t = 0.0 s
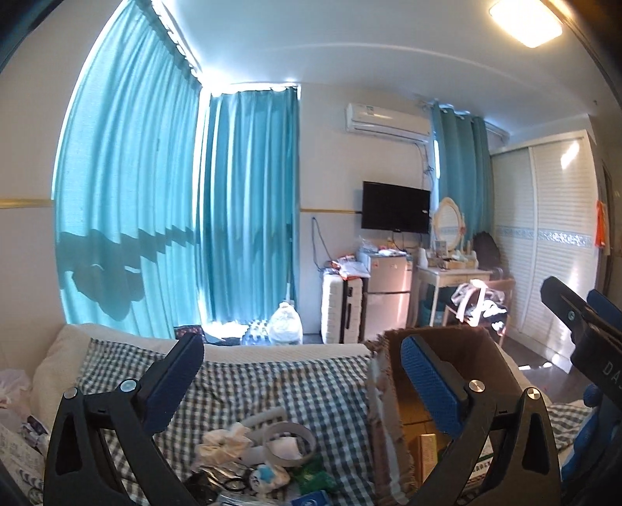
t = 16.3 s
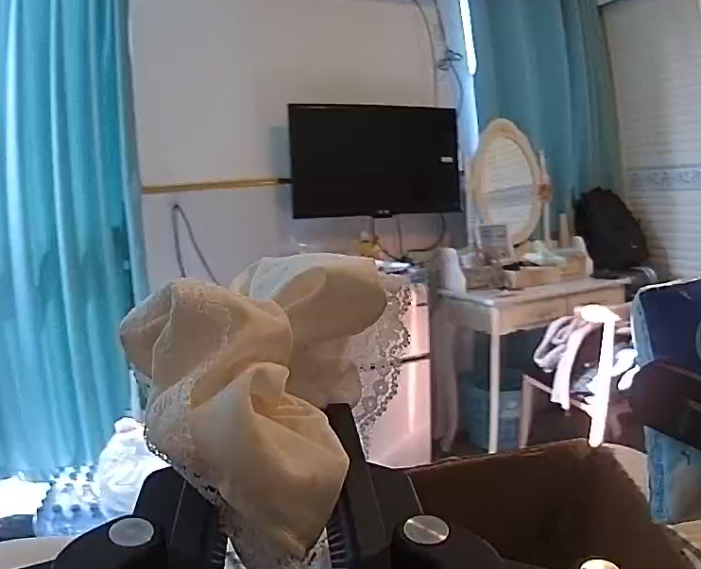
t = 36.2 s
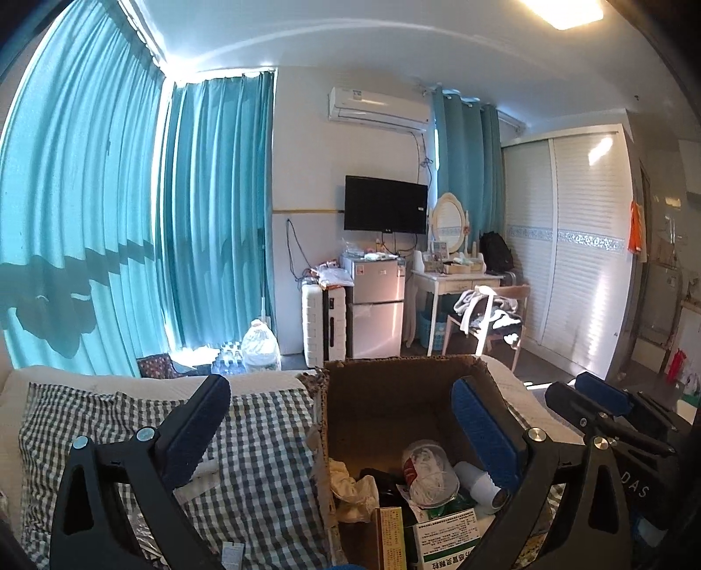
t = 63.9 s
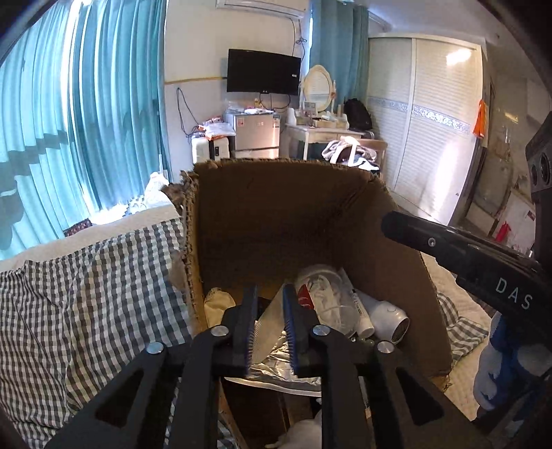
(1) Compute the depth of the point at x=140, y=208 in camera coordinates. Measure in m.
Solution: Maybe 1.48 meters.
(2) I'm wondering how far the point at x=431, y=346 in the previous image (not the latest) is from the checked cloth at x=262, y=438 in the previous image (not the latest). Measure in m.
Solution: Best guess: 1.91 meters.
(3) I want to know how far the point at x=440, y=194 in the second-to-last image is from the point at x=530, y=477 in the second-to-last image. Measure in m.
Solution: It's about 2.50 meters.
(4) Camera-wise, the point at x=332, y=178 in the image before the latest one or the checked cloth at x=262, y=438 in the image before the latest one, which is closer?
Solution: I'd say the checked cloth at x=262, y=438 in the image before the latest one.
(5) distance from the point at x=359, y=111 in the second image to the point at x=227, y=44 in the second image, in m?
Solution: Somewhere around 0.58 meters.
